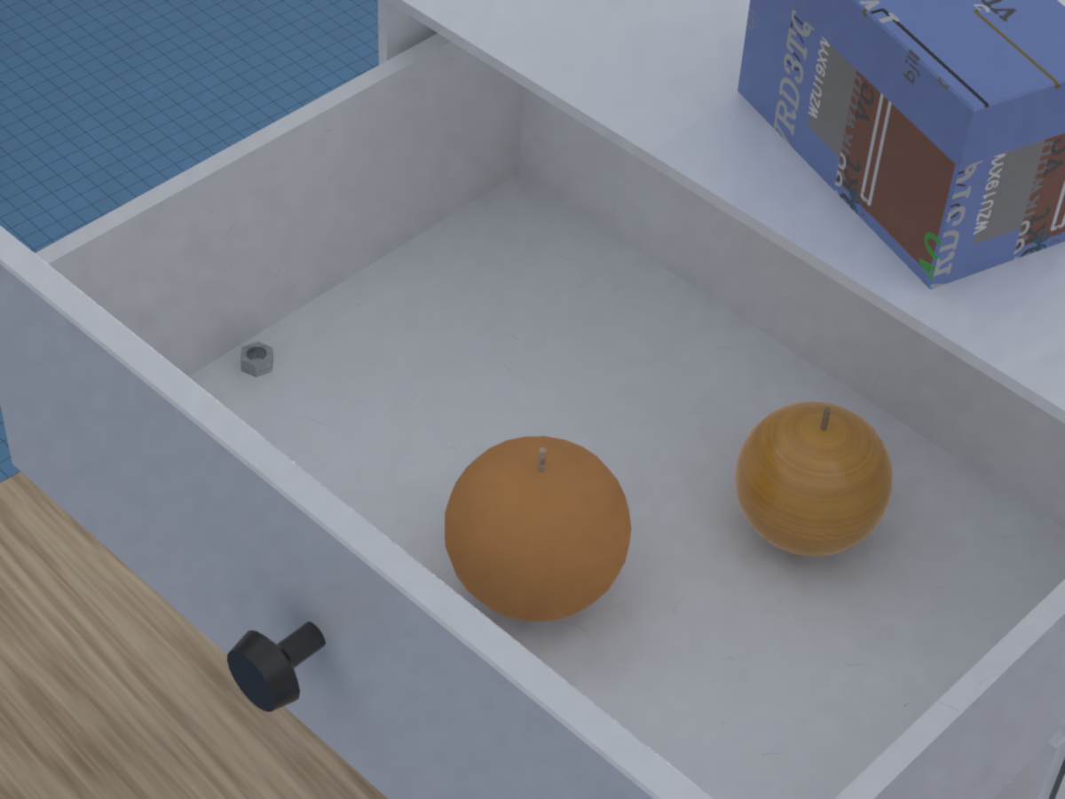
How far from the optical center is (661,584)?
77.5cm

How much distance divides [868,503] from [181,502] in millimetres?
251

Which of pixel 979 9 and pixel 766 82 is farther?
pixel 766 82

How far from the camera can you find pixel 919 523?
31.59 inches

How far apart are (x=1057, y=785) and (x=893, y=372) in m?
0.174

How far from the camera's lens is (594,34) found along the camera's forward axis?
810 millimetres

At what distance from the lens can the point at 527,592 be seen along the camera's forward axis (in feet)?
2.374

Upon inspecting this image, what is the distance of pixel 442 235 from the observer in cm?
91.2

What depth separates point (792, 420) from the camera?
2.508 feet

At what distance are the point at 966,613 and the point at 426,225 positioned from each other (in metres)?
0.299

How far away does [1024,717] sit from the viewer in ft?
2.252

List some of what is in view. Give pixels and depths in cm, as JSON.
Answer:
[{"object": "nut", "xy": [256, 352], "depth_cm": 85.0}]

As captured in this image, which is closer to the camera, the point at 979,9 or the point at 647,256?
the point at 979,9

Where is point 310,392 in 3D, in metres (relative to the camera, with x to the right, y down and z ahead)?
(-0.091, -0.003, 0.839)

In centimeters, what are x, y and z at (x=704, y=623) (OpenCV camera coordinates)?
(6.4, 8.4, 76.3)

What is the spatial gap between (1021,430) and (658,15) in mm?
219

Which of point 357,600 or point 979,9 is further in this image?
point 979,9

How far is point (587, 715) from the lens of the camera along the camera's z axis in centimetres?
58.6
